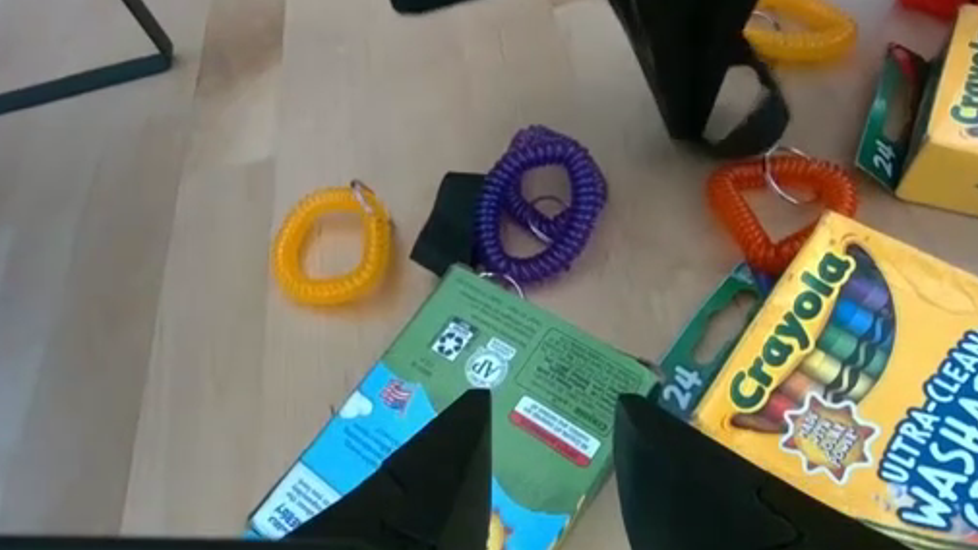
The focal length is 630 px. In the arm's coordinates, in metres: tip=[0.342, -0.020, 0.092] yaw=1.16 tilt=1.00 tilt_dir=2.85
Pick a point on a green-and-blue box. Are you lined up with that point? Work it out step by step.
Green-and-blue box: at (543, 376)
Going straight down, the gripper lands at: (576, 532)
Offset right in the image ≈ -0.005 m
Offset up in the image ≈ 0.041 m
Image right, in the arm's axes = (cos(yaw), sin(yaw)) = (cos(1.16), sin(1.16)) = (0.399, 0.917)
Image up, in the arm's axes = (-sin(yaw), cos(yaw)) = (-0.917, 0.399)
Move = offset right × image right + offset up × image up = -0.005 × (0.399, 0.917) + 0.041 × (-0.917, 0.399) = (-0.040, 0.012) m
Goal = tip + move = (0.342, -0.020) + (-0.040, 0.012) = (0.302, -0.008) m
Distance to move = √((-0.040)² + 0.012²) = 0.042 m
Lined up (within 0.02 m)? 0.042 ≥ 0.02, so no
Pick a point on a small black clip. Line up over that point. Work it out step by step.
Small black clip: at (450, 223)
Going straight down, the gripper lands at: (576, 532)
Offset right in the image ≈ -0.037 m
Offset up in the image ≈ 0.115 m
Image right, in the arm's axes = (cos(yaw), sin(yaw)) = (cos(1.16), sin(1.16)) = (0.399, 0.917)
Image up, in the arm's axes = (-sin(yaw), cos(yaw)) = (-0.917, 0.399)
Move = offset right × image right + offset up × image up = -0.037 × (0.399, 0.917) + 0.115 × (-0.917, 0.399) = (-0.120, 0.012) m
Goal = tip + move = (0.342, -0.020) + (-0.120, 0.012) = (0.222, -0.008) m
Distance to move = √((-0.120)² + 0.012²) = 0.121 m
Lined up before the move (within 0.02 m)? 0.121 ≥ 0.02, so no
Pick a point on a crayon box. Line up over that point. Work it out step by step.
Crayon box: at (911, 390)
Going straight down, the gripper lands at: (576, 532)
Offset right in the image ≈ 0.088 m
Offset up in the image ≈ 0.028 m
Image right, in the arm's axes = (cos(yaw), sin(yaw)) = (cos(1.16), sin(1.16)) = (0.399, 0.917)
Image up, in the arm's axes = (-sin(yaw), cos(yaw)) = (-0.917, 0.399)
Move = offset right × image right + offset up × image up = 0.088 × (0.399, 0.917) + 0.028 × (-0.917, 0.399) = (0.009, 0.092) m
Goal = tip + move = (0.342, -0.020) + (0.009, 0.092) = (0.351, 0.072) m
Distance to move = √(0.009² + 0.092²) = 0.092 m
Lined up before the move (within 0.02 m)? 0.092 ≥ 0.02, so no
